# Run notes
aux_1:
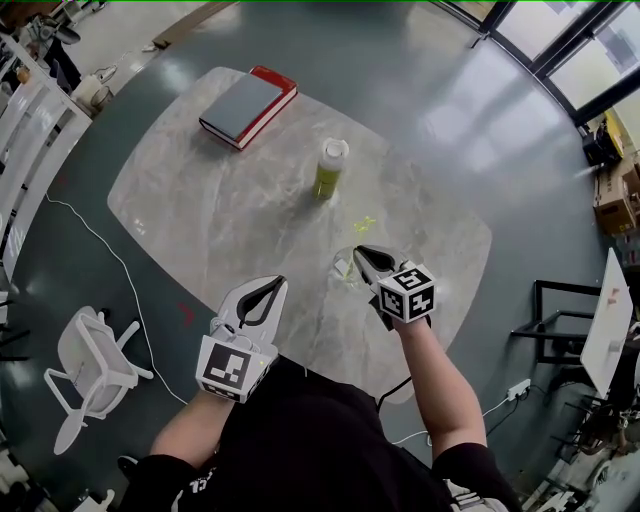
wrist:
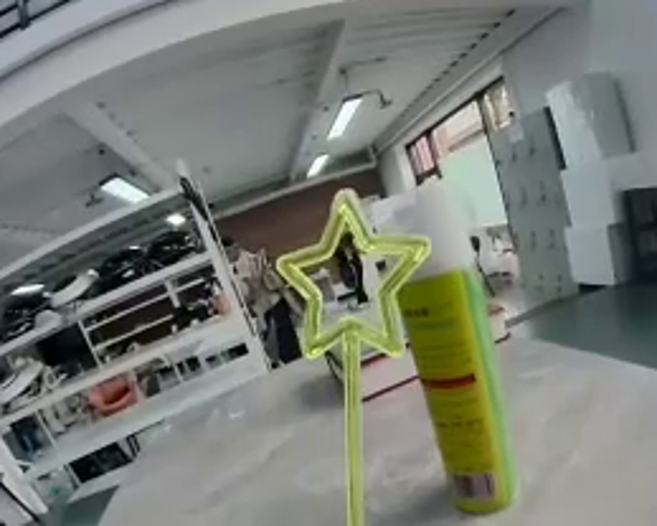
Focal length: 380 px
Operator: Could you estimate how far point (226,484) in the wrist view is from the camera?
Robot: It's 0.41 meters away.
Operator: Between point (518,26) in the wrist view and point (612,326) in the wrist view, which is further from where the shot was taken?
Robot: It's point (518,26) in the wrist view.
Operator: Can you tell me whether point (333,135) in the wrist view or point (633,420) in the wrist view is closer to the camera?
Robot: It's point (633,420) in the wrist view.
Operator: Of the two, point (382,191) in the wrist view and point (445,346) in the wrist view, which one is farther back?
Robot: Point (382,191) in the wrist view is further away.
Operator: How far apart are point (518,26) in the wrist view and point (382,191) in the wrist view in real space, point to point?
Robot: The distance is about 2.94 meters.
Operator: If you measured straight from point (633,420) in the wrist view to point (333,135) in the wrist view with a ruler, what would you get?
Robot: Roughly 5.08 meters in a straight line.
